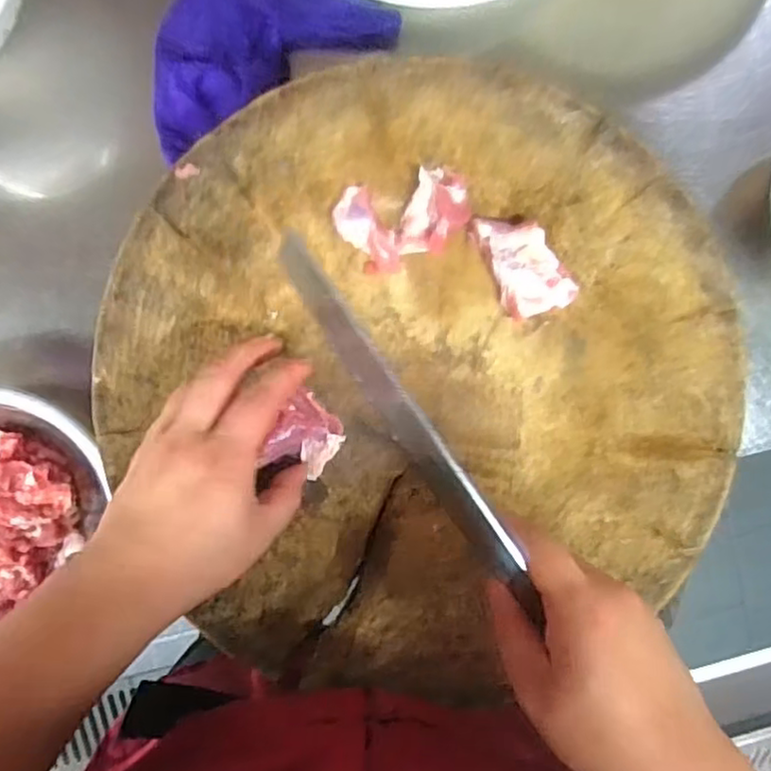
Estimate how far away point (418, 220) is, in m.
0.403
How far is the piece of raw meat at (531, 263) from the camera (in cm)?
41.9
